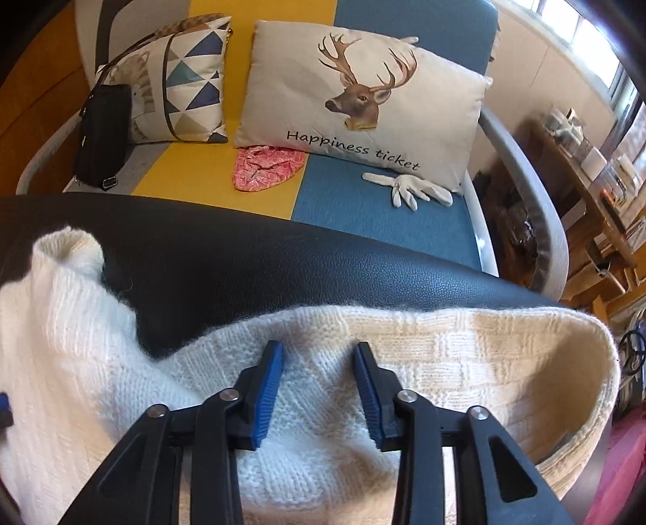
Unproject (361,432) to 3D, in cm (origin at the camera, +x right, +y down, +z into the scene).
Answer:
(2.1, 7.2, 10.1)

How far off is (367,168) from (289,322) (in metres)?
0.451

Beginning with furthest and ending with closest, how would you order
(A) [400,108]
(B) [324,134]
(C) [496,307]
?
(B) [324,134] > (A) [400,108] > (C) [496,307]

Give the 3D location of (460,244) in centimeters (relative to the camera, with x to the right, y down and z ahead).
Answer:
(27.5, -7.2, 42.0)

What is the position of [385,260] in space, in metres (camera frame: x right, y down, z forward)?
(0.045, -0.014, 0.161)

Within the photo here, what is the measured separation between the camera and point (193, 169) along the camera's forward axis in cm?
44.9

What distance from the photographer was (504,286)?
16.7cm

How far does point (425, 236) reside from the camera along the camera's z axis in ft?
1.360

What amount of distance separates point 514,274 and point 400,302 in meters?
0.834

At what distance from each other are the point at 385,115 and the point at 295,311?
42.1 cm

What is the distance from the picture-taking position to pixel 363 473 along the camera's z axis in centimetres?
8.9

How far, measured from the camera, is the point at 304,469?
3.52 inches

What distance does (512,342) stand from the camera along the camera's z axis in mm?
116

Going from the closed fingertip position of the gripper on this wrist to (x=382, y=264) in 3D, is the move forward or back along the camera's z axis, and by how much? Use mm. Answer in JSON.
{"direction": "forward", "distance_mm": 30}

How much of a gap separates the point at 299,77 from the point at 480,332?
476 millimetres

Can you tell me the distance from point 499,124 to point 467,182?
0.629ft

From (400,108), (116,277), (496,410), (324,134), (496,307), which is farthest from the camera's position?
(324,134)

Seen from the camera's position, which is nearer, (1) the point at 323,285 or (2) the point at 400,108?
(1) the point at 323,285

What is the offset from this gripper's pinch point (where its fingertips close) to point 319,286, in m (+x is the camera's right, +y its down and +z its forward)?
(0.000, -0.033, 0.016)

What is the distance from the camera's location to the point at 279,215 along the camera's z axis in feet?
1.334

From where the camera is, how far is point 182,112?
39.6 cm

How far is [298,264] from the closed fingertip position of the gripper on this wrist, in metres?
0.053

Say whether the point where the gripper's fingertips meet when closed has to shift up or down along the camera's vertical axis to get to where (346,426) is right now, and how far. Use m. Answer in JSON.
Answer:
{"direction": "down", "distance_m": 0.032}

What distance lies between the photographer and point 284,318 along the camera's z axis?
12.6 cm

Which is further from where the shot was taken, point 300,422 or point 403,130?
point 403,130

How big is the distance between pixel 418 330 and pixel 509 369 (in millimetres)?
74

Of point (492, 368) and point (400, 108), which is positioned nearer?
point (492, 368)
